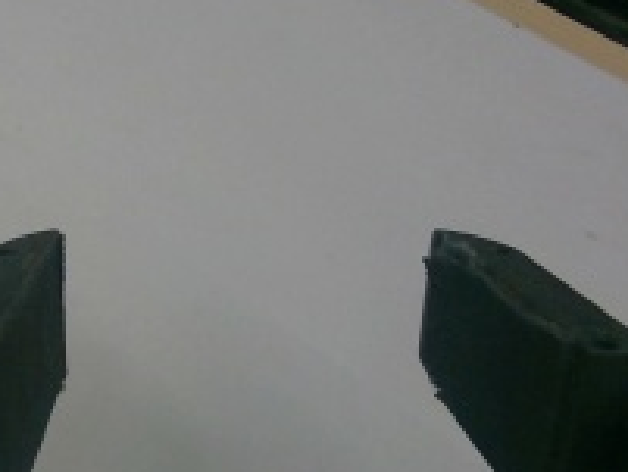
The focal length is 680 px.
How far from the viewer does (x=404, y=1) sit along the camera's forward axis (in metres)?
0.35

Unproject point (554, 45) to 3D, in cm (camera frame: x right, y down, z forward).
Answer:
(12.9, -10.5, 40.4)

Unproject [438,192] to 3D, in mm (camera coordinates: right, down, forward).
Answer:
(44, -16, 263)

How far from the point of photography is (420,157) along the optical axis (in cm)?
27.3

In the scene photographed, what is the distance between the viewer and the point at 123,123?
22.7 centimetres

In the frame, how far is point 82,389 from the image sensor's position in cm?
16.4

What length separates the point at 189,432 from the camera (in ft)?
0.55

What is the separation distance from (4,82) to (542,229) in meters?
0.20

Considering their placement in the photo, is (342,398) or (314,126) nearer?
(342,398)

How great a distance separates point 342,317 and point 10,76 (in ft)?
0.46

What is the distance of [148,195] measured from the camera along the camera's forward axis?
0.694ft

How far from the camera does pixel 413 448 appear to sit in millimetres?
191

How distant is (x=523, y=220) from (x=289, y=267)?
0.336 feet

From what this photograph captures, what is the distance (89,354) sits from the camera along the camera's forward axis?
0.560 feet

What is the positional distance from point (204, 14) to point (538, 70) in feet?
0.54

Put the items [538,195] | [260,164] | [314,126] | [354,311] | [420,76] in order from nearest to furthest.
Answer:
[354,311] < [260,164] < [314,126] < [538,195] < [420,76]

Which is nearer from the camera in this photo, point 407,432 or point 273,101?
point 407,432

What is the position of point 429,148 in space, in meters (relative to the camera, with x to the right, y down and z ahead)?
(0.043, -0.034, 0.279)

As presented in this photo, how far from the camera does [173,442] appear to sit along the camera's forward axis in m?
0.17

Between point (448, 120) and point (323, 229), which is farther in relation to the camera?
point (448, 120)

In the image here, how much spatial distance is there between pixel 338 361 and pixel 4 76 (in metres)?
0.15

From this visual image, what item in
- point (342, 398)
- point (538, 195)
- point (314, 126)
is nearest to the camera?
point (342, 398)
